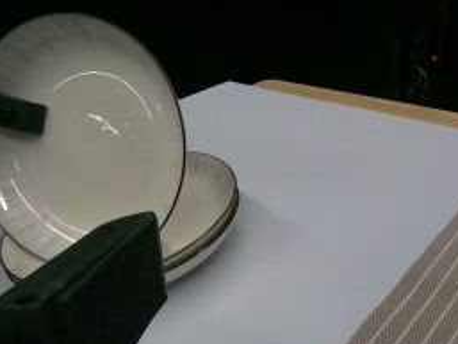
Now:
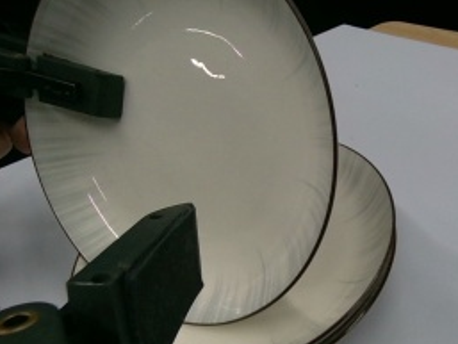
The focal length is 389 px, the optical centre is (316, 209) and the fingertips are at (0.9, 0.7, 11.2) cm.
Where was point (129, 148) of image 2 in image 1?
[46, 157]
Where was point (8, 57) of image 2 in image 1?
out of view
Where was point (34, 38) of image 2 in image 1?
out of view
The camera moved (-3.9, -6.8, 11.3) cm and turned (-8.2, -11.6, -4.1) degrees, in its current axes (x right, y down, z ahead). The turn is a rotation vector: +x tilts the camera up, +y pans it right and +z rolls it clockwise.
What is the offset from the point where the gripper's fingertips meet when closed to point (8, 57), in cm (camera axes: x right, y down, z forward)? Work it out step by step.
Same point in image 1: out of view, so can't triangulate
Depth ≈ 18.1 cm
Right of the camera ≈ -14.5 cm
Down from the camera ≈ -7.2 cm
From the fingertips = (right, down, depth) - fingertips = (-14.5, -7.2, 18.1) - (0.9, 0.7, 11.2) = (-15.4, -7.9, 6.9) cm
Is that point where the fingertips would close? no
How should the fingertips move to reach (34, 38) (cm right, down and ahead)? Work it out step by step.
Same point in image 1: out of view, so can't triangulate
Depth ≈ 18.9 cm
Right of the camera ≈ -13.9 cm
Down from the camera ≈ -8.4 cm
From the fingertips = (right, down, depth) - fingertips = (-13.9, -8.4, 18.9) - (0.9, 0.7, 11.2) = (-14.8, -9.1, 7.7) cm
Is that point where the fingertips would close? no
